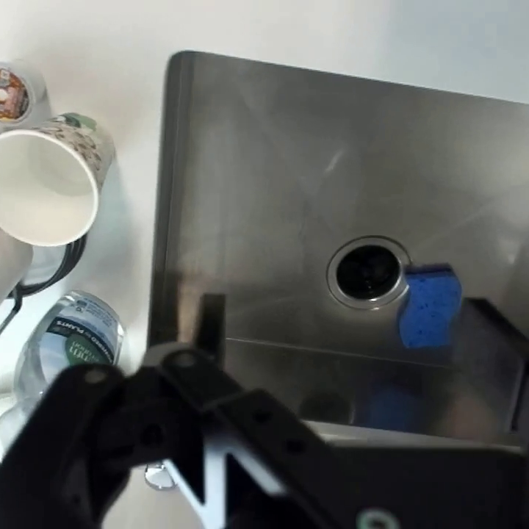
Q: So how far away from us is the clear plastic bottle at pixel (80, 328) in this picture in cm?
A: Approx. 52.1 cm
